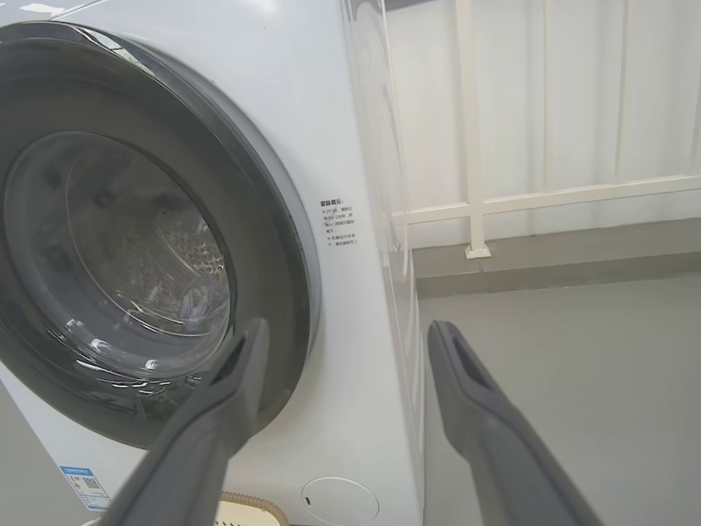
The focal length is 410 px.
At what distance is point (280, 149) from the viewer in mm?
358

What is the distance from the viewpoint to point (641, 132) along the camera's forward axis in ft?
3.420

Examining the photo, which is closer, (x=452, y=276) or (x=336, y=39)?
(x=336, y=39)

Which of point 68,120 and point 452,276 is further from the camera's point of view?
point 452,276

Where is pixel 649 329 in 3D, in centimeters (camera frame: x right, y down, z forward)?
(64.3, 14.5, 88.5)

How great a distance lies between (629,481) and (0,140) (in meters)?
0.872

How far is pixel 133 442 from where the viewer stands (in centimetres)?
49.2

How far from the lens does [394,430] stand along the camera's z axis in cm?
46.2

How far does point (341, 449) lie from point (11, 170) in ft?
1.594

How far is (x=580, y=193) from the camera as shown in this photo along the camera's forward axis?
111.2cm

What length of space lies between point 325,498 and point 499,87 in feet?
3.293

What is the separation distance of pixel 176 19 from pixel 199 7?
0.077 feet

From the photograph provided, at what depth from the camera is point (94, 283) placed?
0.547 metres

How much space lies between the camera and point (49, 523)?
663mm

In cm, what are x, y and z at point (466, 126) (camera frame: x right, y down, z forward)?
(28.7, -34.2, 103.0)

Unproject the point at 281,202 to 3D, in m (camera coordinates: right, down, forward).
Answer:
(-0.058, -0.049, 0.331)

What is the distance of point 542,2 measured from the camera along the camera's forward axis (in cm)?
94.5

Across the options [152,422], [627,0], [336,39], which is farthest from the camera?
[627,0]

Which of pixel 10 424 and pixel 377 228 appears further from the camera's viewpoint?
pixel 10 424

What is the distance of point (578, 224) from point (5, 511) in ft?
5.061

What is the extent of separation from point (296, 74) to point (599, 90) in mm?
989

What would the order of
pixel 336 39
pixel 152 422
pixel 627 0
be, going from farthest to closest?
pixel 627 0 → pixel 152 422 → pixel 336 39

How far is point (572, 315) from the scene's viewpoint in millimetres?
971
